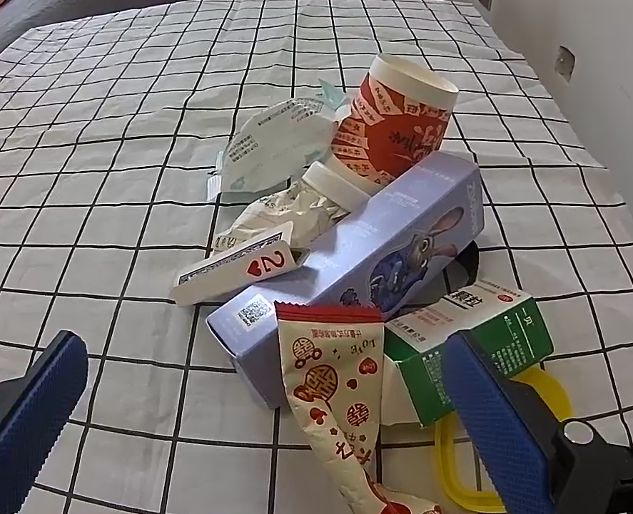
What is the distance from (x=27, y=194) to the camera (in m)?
0.29

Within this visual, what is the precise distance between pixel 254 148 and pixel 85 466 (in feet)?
0.67

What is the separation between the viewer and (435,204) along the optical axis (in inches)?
7.85

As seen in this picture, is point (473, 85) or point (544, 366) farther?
point (473, 85)

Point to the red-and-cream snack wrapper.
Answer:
(345, 423)

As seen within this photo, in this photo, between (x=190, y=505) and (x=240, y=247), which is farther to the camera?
(x=240, y=247)

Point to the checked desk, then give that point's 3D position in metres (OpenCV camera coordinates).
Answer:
(48,181), at (-0.213, -0.058, 0.301)

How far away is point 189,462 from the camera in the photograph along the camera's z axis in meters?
0.18

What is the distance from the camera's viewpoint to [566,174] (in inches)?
12.09

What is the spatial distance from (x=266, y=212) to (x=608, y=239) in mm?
242

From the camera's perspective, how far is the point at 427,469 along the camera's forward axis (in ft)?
0.59

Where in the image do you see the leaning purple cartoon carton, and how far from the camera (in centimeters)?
(355, 266), 18.3 centimeters

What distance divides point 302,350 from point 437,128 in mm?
147

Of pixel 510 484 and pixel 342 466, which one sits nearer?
pixel 510 484

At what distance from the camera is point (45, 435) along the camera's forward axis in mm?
76

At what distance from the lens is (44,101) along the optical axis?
0.38 m

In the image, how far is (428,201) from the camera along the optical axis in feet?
0.66

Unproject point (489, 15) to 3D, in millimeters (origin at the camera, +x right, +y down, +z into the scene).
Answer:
(555, -724, 1131)

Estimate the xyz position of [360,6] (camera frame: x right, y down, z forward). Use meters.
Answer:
(0.069, -0.342, 0.532)

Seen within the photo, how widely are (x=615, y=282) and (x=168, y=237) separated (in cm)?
29.5
